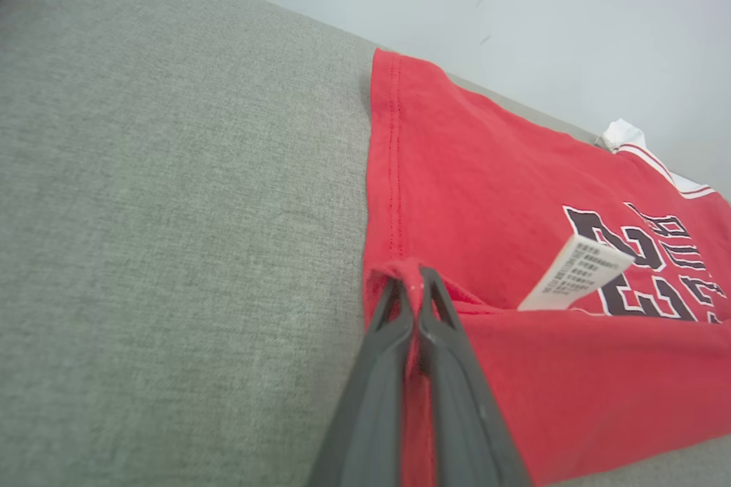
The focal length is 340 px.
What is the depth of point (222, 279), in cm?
12.0
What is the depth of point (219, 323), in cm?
11.3
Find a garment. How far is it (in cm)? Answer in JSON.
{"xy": [628, 380], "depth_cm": 16.3}
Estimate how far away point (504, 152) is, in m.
0.227
